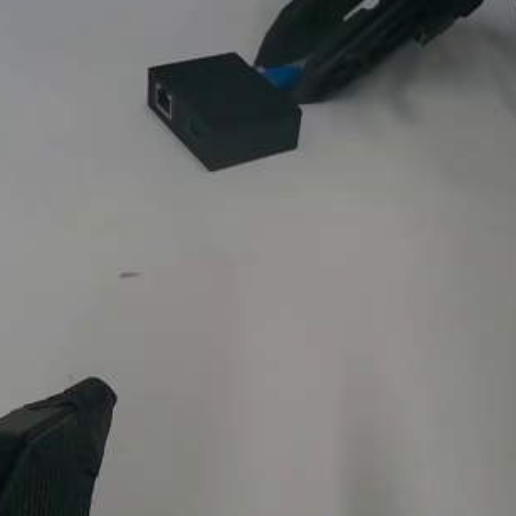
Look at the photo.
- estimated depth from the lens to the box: 0.262 m
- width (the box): 0.053 m
